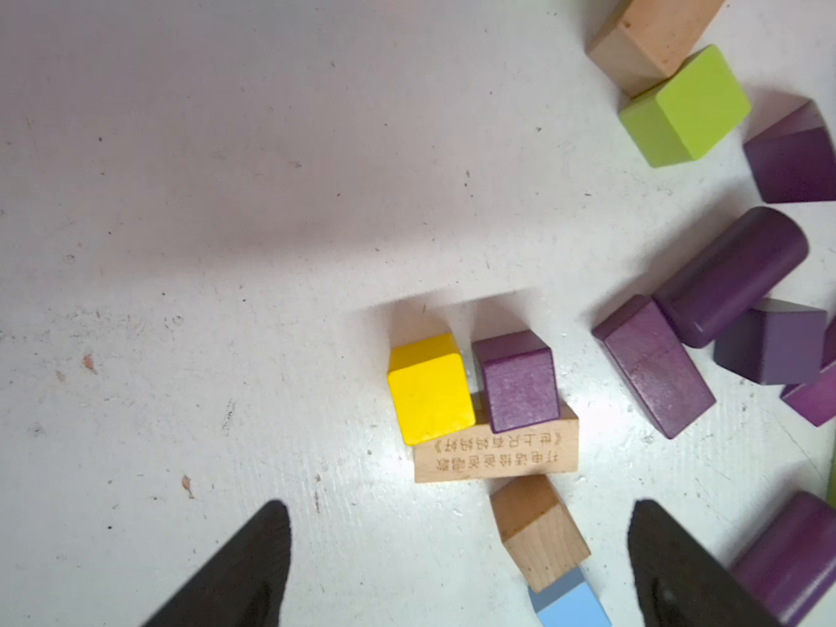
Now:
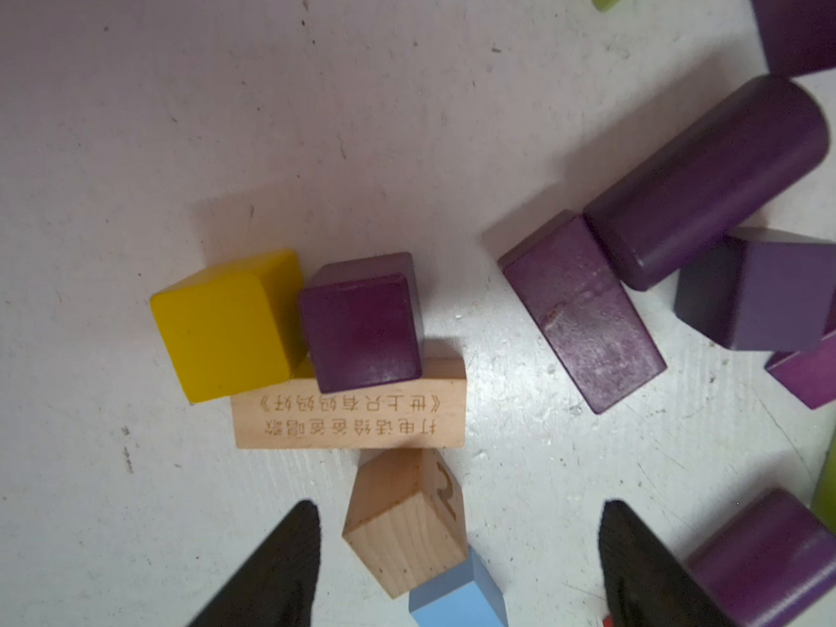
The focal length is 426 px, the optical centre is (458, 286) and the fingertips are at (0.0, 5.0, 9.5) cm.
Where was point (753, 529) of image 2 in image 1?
[786, 525]
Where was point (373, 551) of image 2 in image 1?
[524, 554]
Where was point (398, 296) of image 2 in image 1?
[547, 359]
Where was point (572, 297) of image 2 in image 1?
[649, 355]
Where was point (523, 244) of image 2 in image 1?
[611, 319]
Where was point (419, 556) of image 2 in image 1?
[557, 555]
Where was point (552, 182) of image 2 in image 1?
[626, 276]
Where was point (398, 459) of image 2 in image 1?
[529, 483]
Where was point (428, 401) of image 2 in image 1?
[552, 437]
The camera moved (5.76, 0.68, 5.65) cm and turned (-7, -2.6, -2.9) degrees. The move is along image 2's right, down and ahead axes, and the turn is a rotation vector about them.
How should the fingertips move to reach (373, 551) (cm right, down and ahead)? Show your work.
Same point in image 1: (524, 554)
Lens distortion: small
Without the rotation = (524, 554) rotated by (7, 2.6, 2.9) degrees = (527, 491)
Disparity in x = 527 - 373 = 154 px
Pixels from centre = 527 - 458 = 69 px
Depth = (focal length · move right - pixels from centre · move ahead) / disparity = (426 · 5.76 - 69 · 5.65) / 154 = (2453.76 - 389.85) / 154 = 2063.91 / 154 = 13.4 cm
Right of the camera ≈ -2.7 cm
Down from the camera ≈ 7.8 cm
From the fingertips = (right, down, depth) - fingertips = (-2.7, 7.8, 13.4) - (0.0, 5.0, 9.5) = (-2.7, 2.8, 3.9) cm
Between the fingers? no
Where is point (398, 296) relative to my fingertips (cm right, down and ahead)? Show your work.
Same point in image 1: (547, 359)
Lens distortion: small
Without the rotation = (547, 359) rotated by (7, 2.6, 2.9) degrees = (563, 312)
Disparity in x = 563 - 398 = 165 px
Pixels from centre = 563 - 458 = 105 px
Depth = (focal length · move right - pixels from centre · move ahead) / disparity = (426 · 5.76 - 105 · 5.65) / 165 = (2453.76 - 593.25) / 165 = 1860.51 / 165 = 11.3 cm
Right of the camera = (x - centre x) · depth / focal length = (398 - 458) · 11.3 / 426 = -1.6 cm
Down from the camera = (y - centre y) · depth / focal length = (296 - 286) · 11.3 / 426 = 0.3 cm
From the fingertips = (right, down, depth) - fingertips = (-1.6, 0.3, 11.3) - (0.0, 5.0, 9.5) = (-1.6, -4.7, 1.8) cm
Between the fingers? no
